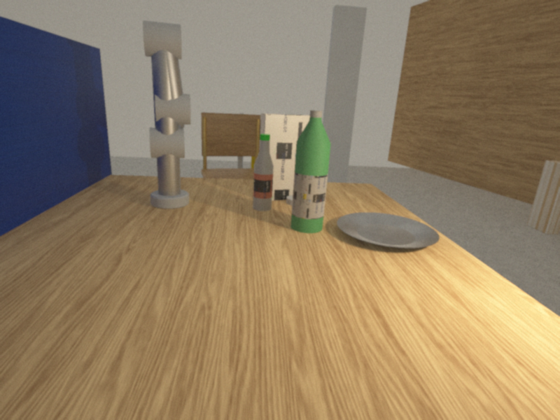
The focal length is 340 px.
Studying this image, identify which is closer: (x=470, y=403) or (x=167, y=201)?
(x=470, y=403)

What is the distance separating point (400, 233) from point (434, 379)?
531mm

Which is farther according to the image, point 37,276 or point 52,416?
point 37,276

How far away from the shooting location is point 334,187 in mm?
1412

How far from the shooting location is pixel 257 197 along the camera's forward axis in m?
1.059

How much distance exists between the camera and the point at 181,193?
1.081m

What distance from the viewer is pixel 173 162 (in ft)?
3.352

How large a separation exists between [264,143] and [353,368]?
711mm

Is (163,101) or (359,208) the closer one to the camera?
(163,101)

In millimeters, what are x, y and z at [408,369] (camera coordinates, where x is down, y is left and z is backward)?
(213, -171, -458)

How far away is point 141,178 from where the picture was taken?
1378 mm

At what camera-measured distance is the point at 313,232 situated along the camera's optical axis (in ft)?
2.996

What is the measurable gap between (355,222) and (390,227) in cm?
9.9

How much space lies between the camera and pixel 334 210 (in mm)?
1118

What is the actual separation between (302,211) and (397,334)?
1.418 ft

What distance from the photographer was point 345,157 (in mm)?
2566

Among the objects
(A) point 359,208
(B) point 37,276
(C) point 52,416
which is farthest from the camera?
(A) point 359,208

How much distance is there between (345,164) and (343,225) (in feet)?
5.644

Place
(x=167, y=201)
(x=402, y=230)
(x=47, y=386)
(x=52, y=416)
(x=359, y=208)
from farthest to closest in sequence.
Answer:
1. (x=359, y=208)
2. (x=167, y=201)
3. (x=402, y=230)
4. (x=47, y=386)
5. (x=52, y=416)

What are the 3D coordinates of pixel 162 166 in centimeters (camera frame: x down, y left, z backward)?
(-12.7, 34.7, -101.9)

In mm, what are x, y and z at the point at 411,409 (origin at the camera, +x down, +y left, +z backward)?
(231, -152, -399)

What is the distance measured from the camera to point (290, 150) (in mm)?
1151

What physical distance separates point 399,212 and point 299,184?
43.3cm
